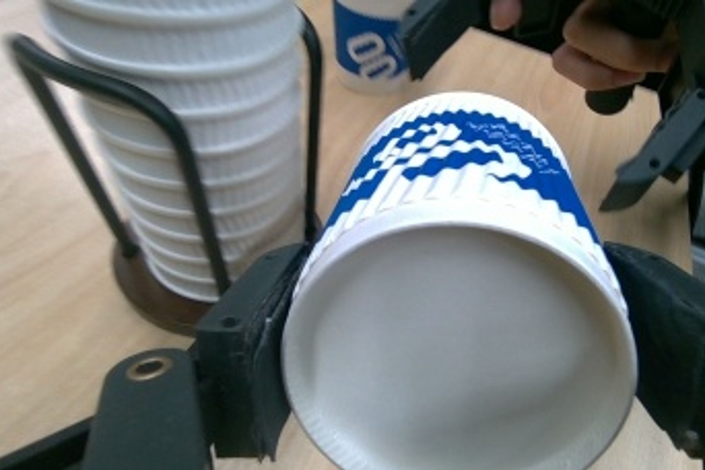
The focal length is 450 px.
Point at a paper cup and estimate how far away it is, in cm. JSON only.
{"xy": [460, 351], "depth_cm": 7.2}
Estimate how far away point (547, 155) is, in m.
0.086
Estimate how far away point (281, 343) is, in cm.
7.8
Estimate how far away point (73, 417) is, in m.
0.185
